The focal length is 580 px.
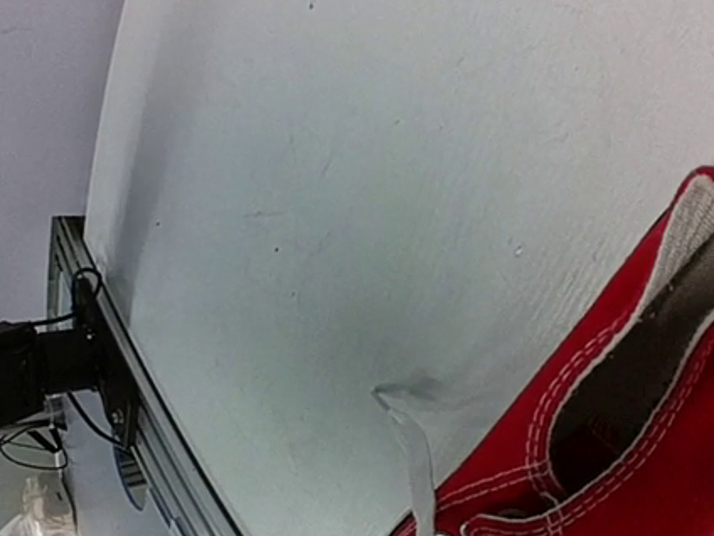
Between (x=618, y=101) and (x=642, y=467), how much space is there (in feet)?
0.362

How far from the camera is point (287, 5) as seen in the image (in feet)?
0.971

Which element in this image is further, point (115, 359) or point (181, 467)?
point (115, 359)

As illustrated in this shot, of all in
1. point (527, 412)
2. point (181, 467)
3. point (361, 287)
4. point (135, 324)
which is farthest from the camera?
point (135, 324)

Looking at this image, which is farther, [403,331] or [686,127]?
[403,331]

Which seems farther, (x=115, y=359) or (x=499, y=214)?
(x=115, y=359)

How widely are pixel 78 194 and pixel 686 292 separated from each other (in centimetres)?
66.5

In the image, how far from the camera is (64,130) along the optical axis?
0.571 m

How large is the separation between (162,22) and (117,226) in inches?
7.93

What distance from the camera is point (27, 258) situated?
63.8 centimetres

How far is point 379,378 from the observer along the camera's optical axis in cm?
25.5

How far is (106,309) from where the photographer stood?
1.793ft

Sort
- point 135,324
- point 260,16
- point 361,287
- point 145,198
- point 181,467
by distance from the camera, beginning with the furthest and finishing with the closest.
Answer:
point 135,324
point 145,198
point 181,467
point 260,16
point 361,287

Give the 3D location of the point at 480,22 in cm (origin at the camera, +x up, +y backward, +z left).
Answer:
(9.2, -20.2, -4.6)

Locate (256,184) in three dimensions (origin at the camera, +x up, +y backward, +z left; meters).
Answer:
(0.048, -0.325, 0.057)

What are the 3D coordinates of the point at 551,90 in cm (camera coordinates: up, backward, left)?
(6.0, -18.2, -6.5)

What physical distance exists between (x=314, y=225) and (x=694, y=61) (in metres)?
0.190

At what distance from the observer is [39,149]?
56.7cm

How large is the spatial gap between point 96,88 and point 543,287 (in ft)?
1.789

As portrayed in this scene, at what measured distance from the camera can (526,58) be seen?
0.188 meters

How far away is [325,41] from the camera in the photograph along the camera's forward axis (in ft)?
0.891

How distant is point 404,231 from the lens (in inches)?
9.39
